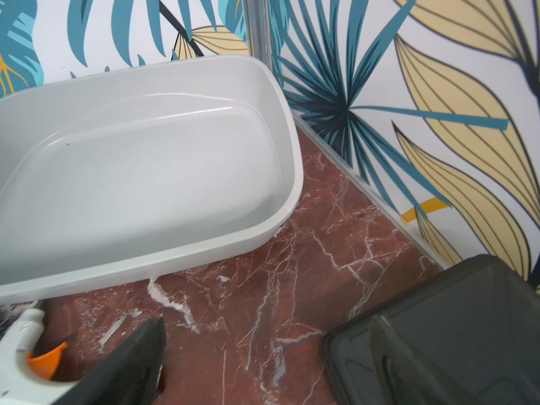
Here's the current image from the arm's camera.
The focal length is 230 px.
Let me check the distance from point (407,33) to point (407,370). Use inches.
around 11 inches
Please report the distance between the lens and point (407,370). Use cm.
around 7 centimeters
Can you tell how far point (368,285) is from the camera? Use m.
around 0.27 meters
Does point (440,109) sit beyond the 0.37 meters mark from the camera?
no
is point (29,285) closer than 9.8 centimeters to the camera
no
